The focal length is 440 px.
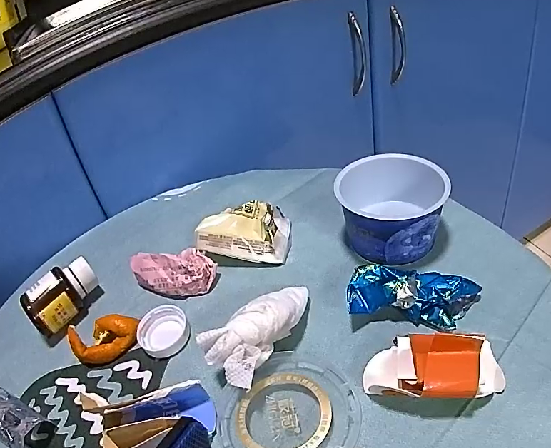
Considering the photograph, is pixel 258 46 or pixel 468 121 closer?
pixel 258 46

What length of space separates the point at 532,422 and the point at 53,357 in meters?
0.36

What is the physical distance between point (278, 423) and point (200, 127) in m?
0.34

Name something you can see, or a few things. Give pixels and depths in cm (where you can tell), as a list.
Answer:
- blue foil wrapper [412, 293]: 26.6 cm
- clear lid [294, 419]
- orange-and-white box [437, 366]: 21.5 cm
- yellow snack packet [244, 234]: 34.6 cm
- blue cup [392, 218]: 28.8 cm
- pink wrapper [173, 273]: 33.6 cm

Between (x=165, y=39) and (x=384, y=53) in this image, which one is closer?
(x=165, y=39)

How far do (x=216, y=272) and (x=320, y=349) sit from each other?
11.8 cm

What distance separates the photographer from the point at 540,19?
25.07 inches

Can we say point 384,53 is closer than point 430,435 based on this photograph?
No

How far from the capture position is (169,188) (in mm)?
504

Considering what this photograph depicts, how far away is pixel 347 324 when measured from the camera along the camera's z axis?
288 millimetres

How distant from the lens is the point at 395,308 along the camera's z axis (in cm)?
29.0

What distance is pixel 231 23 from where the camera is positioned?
43.5cm

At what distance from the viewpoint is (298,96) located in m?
0.52

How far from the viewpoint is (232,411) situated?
0.837ft

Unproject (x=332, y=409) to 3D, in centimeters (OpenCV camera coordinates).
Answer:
(3.1, 10.9, 24.1)

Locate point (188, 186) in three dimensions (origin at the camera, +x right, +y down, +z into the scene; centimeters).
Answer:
(-9.8, -4.3, 48.1)

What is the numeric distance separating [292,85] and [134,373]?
0.36m

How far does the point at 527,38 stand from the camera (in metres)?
0.65
